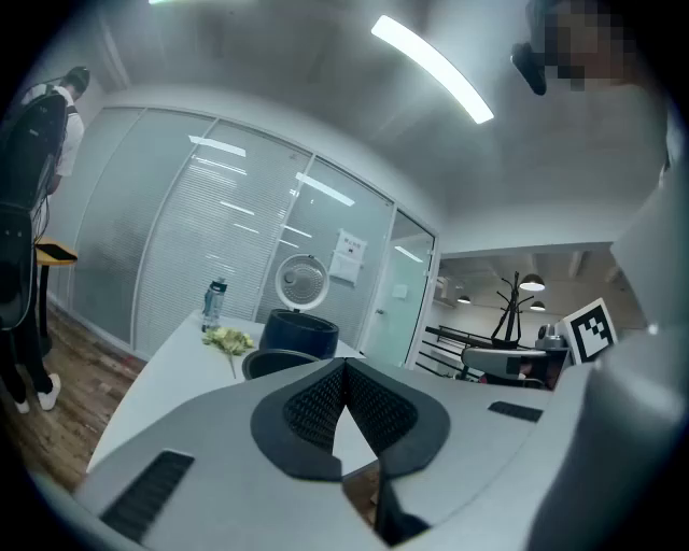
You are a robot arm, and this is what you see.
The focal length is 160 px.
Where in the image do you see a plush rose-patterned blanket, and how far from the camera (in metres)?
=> I don't see any plush rose-patterned blanket in this image.
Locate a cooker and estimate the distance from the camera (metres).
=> (295, 329), 0.48 m
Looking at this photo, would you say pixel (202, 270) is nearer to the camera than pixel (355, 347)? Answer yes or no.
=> Yes
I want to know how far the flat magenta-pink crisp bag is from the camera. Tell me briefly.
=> I don't see a flat magenta-pink crisp bag.
